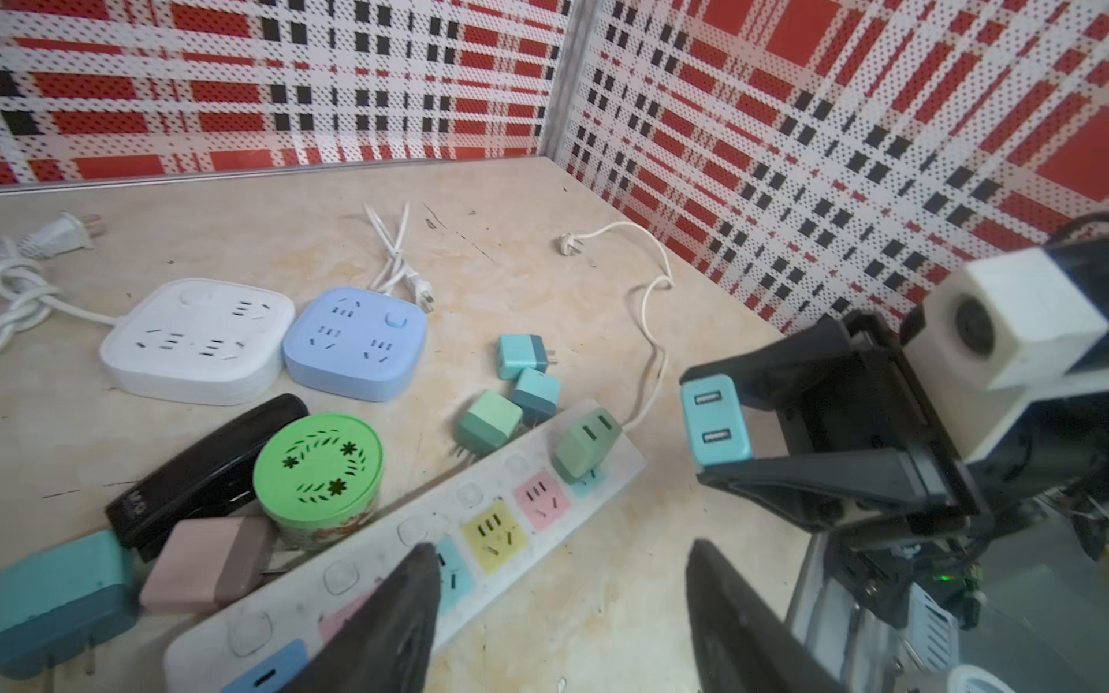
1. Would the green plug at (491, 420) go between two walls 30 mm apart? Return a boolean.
False
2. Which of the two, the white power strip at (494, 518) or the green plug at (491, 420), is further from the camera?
The green plug.
